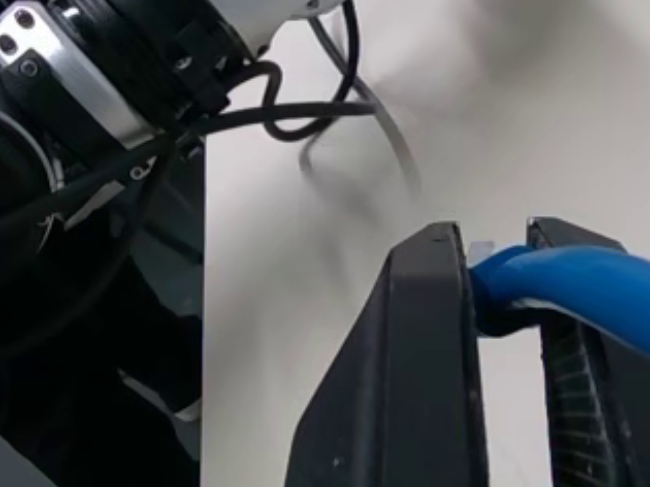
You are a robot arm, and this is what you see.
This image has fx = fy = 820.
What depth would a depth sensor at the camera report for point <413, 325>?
7.2 centimeters.
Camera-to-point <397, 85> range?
38.2 centimeters.
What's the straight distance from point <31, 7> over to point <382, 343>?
23.5 centimeters.
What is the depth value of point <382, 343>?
7.1 centimeters.
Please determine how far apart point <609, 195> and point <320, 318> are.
11.5 centimeters.
